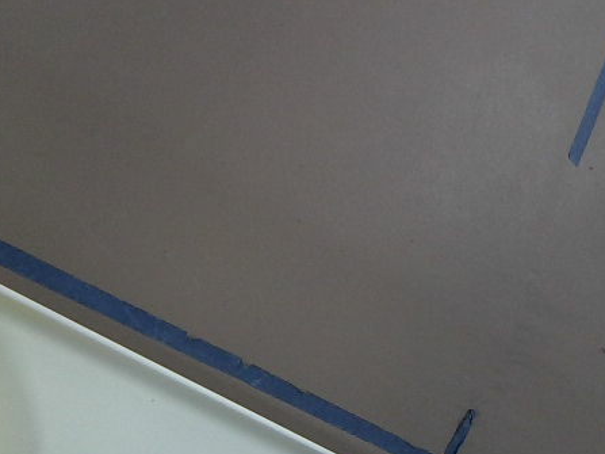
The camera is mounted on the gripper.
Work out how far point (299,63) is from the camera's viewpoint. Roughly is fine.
Approximately 0.34 m.
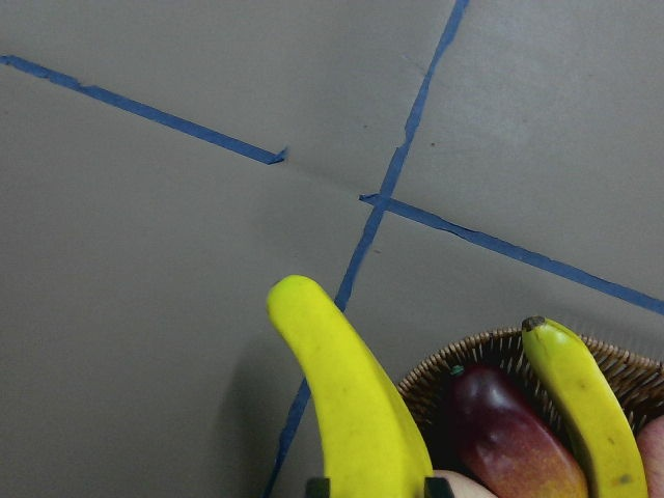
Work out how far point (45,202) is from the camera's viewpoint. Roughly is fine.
Approximately 0.38 m.
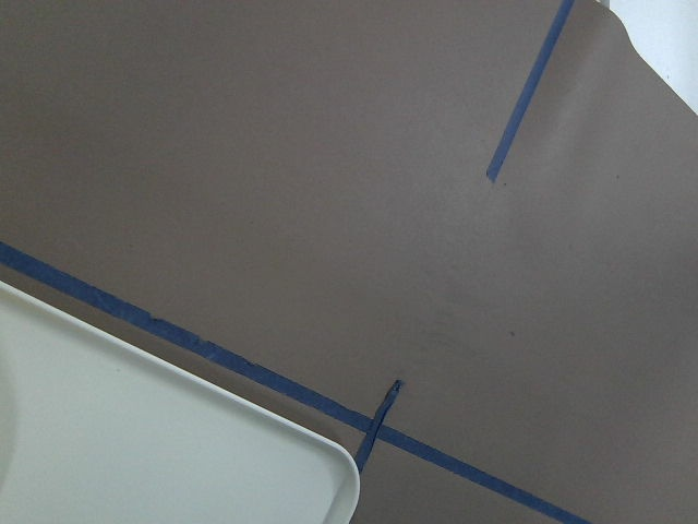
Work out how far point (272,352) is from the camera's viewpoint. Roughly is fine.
Approximately 0.32 m.
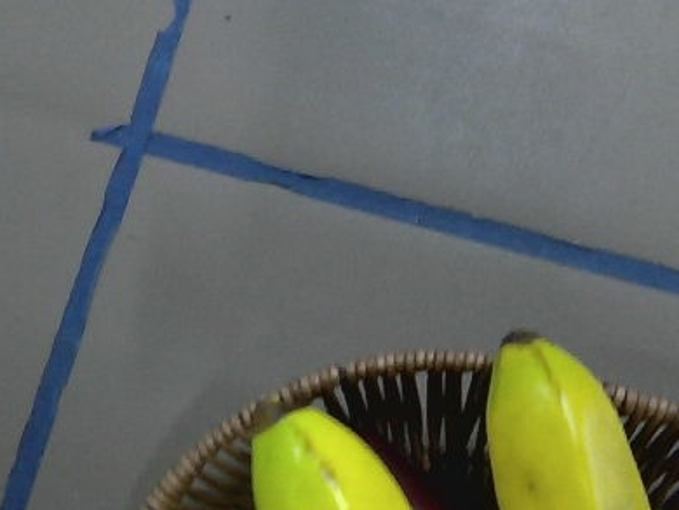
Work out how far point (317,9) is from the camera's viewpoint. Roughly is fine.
Approximately 0.32 m.
